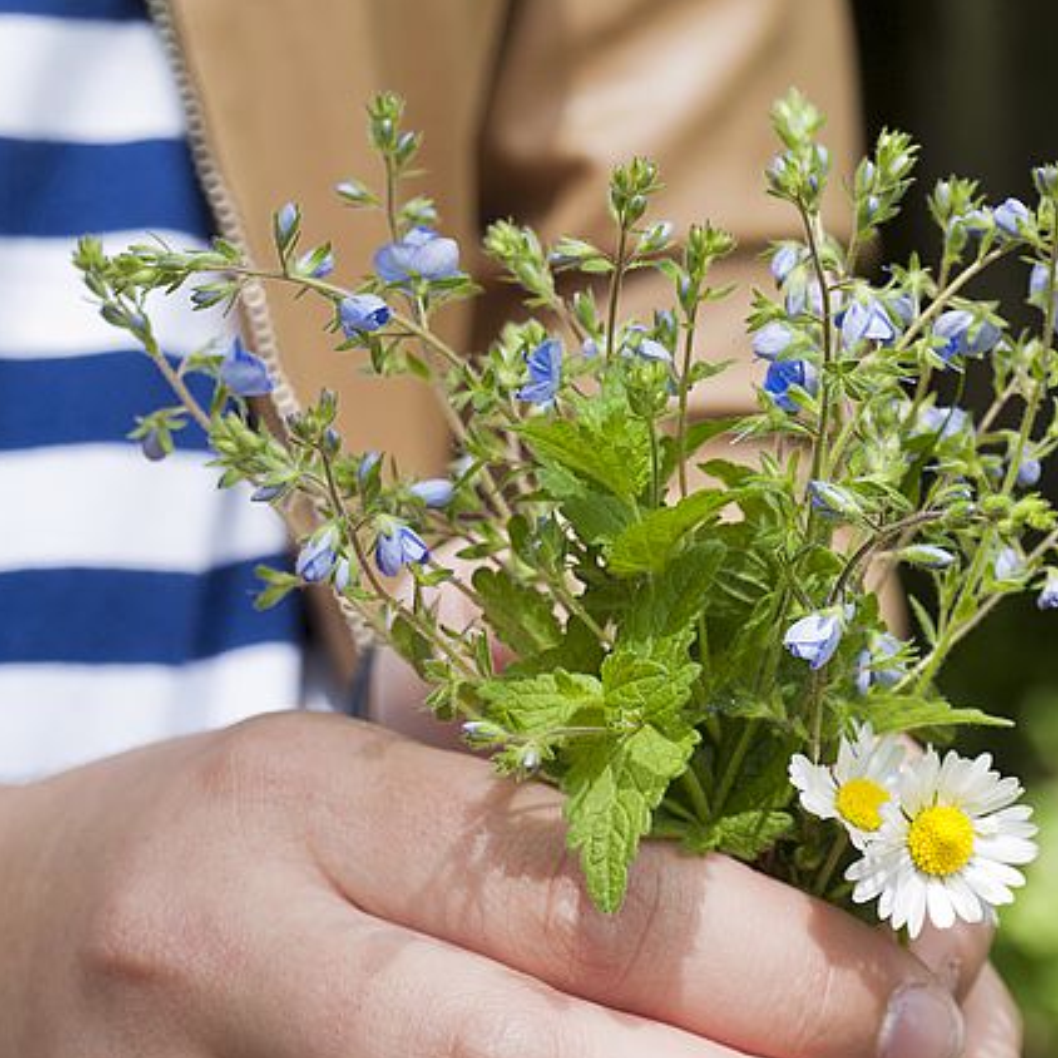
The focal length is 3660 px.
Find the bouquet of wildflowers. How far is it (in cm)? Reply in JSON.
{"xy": [698, 527], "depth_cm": 45.2}
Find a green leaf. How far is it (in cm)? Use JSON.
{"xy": [618, 801], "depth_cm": 43.4}
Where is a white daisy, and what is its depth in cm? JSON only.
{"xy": [946, 846], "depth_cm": 45.3}
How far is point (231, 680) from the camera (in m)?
0.569
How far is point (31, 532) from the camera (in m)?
0.560
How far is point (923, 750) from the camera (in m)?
0.467
